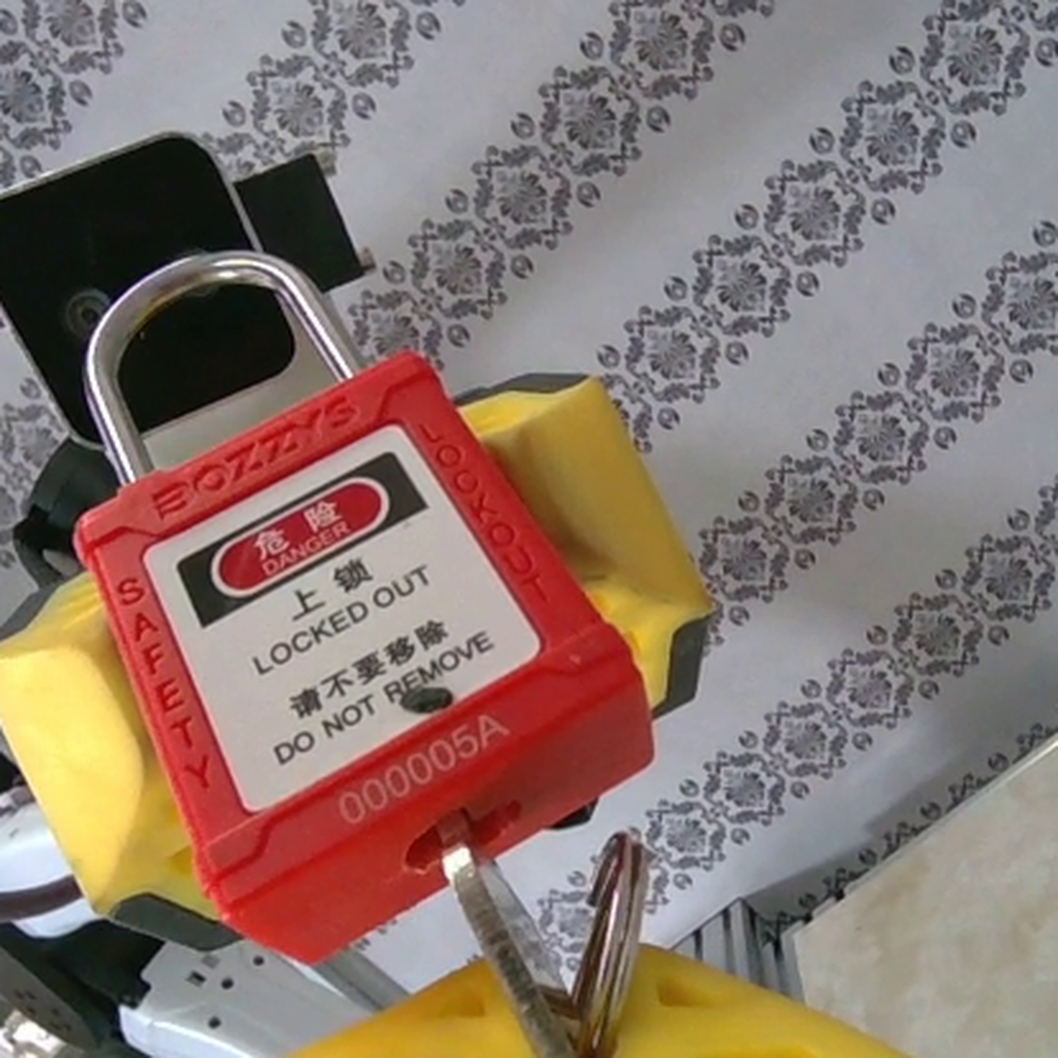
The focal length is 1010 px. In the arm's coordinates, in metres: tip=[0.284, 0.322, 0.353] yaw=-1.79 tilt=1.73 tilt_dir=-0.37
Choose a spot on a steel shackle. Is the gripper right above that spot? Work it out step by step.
Steel shackle: at (126, 453)
Spot straight below the gripper: (567, 1003)
Error right in the image: about -0.001 m
Error up in the image: about 0.031 m
Image right, in the arm's axes = (cos(yaw), sin(yaw)) = (cos(-1.79), sin(-1.79)) = (-0.217, -0.976)
Image up, in the arm's axes = (-sin(yaw), cos(yaw)) = (0.976, -0.217)
Move = error right * image right + error up * image up = -0.001 * (-0.217, -0.976) + 0.031 * (0.976, -0.217) = (0.030, -0.006) m
New position = tip + move = (0.284, 0.322) + (0.030, -0.006) = (0.314, 0.316) m
Distance to move = sqrt(0.030^2 + (-0.006)^2) = 0.031 m
Lined up (within 0.02 m)? 0.031 >= 0.02, so no
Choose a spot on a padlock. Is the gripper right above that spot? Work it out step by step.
Padlock: at (369, 658)
Spot straight below the gripper: (567, 1003)
Error right in the image: about 0.012 m (measured parallel to the ground, though from here the point appears left of the landing spot)
Error up in the image: about -0.002 m
Image right, in the arm's axes = (cos(yaw), sin(yaw)) = (cos(-1.79), sin(-1.79)) = (-0.217, -0.976)
Image up, in the arm's axes = (-sin(yaw), cos(yaw)) = (0.976, -0.217)
Move = error right * image right + error up * image up = 0.012 * (-0.217, -0.976) + (-0.002) * (0.976, -0.217) = (-0.005, -0.011) m
New position = tip + move = (0.284, 0.322) + (-0.005, -0.011) = (0.279, 0.311) m
Distance to move = sqrt((-0.005)^2 + (-0.011)^2) = 0.012 m
Lined up (within 0.02 m)? 0.012 < 0.02, so yes
